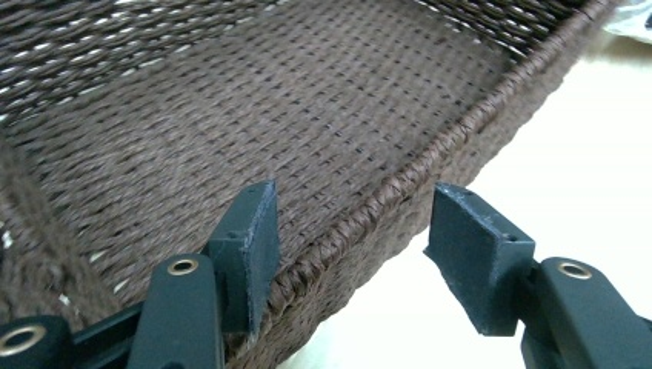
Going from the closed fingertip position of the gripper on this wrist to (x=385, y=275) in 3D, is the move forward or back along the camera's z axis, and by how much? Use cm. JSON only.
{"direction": "forward", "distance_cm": 10.3}

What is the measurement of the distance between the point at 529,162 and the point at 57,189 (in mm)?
342

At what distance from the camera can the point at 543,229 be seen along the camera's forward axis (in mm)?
235

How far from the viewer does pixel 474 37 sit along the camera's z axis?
325 mm

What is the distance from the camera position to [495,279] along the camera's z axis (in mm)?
72

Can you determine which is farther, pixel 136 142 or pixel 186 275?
pixel 136 142

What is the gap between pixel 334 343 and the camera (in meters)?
0.20

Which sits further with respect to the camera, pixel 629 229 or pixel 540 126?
pixel 540 126

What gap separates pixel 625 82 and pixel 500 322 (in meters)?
0.36

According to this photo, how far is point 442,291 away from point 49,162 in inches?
10.95

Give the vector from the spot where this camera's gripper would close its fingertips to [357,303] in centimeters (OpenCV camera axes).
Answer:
(1.0, 6.6, 9.4)

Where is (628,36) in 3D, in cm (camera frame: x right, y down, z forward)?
(31.1, -15.4, 34.3)

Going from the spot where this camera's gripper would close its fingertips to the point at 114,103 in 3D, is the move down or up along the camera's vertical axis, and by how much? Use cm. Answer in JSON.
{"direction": "up", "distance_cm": 7.1}

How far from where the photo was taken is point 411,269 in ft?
0.72

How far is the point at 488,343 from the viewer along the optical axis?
0.20m

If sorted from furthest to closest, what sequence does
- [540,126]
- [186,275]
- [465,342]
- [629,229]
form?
[540,126]
[629,229]
[465,342]
[186,275]

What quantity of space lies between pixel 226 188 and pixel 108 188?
0.258ft

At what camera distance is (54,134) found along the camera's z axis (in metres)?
0.24

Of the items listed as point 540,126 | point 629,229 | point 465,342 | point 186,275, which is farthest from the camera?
point 540,126

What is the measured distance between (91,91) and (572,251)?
1.243 ft

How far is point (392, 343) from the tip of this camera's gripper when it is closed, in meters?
0.12

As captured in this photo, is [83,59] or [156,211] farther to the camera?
[83,59]

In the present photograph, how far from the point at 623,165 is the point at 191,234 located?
329 millimetres

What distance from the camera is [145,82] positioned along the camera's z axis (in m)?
0.28

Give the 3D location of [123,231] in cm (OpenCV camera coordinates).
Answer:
(-12.5, 2.9, 20.5)

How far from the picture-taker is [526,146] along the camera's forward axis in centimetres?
27.2

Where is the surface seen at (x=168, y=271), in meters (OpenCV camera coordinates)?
(-0.031, 0.017, 0.065)
